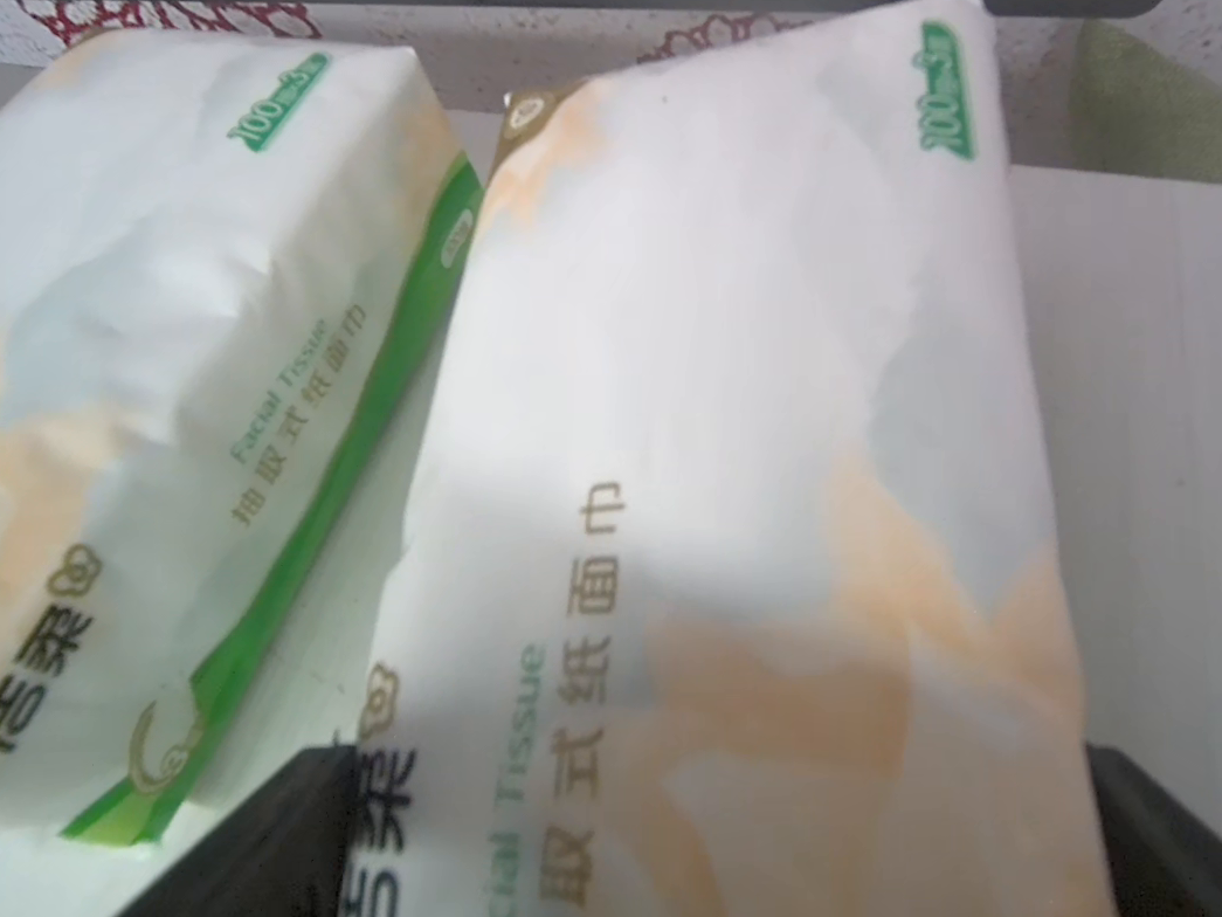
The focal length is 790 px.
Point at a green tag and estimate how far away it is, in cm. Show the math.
Location: (261, 124)
Opposite edges: (243, 143), (320, 53)
Apparent size = √((320 - 243)² + (143 - 53)²) = 118 px
True size ≈ 2.3 cm
Distance from the camera = focal length × true size / apparent size = 790 × 2.3 / 118 = 15.4 cm
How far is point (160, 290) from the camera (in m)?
0.128
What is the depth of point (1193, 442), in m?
0.152
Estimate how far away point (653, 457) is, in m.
0.092
